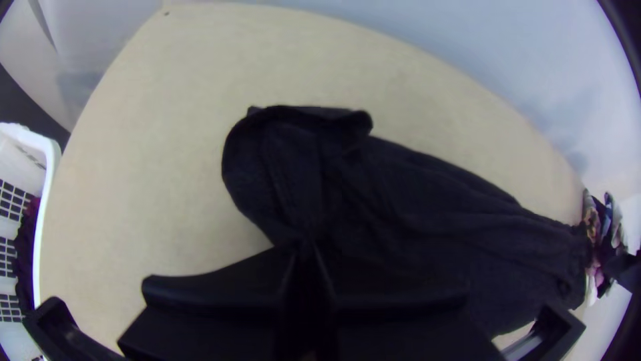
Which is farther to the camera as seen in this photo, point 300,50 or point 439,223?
point 300,50

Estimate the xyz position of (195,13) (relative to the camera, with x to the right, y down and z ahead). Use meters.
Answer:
(-0.128, -0.201, 0.192)

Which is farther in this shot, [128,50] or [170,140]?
[128,50]

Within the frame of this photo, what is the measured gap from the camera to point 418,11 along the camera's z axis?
189mm

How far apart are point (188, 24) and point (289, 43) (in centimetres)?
12.1

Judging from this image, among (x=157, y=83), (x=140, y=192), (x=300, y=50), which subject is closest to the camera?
(x=140, y=192)

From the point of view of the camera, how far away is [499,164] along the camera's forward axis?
0.19 m

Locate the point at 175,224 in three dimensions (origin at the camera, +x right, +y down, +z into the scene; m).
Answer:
(-0.083, 0.026, 0.131)

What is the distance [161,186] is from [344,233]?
0.12 meters

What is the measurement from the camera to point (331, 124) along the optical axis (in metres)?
0.15

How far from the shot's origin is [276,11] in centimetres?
20.5

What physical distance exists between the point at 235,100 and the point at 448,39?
0.903 ft

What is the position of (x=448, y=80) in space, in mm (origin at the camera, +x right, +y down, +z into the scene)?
(171, -124, 214)

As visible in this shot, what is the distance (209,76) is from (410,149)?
0.17 meters

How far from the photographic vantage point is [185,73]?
0.16 m

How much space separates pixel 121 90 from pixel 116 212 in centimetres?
11.7

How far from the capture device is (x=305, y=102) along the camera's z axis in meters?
0.17

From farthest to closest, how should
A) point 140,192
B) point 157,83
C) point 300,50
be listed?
point 300,50
point 157,83
point 140,192

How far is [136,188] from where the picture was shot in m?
0.13

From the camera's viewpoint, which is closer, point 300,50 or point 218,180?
point 218,180

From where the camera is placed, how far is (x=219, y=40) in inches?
7.08

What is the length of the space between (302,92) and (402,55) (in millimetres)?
136

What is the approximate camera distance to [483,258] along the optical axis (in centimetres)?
14.3
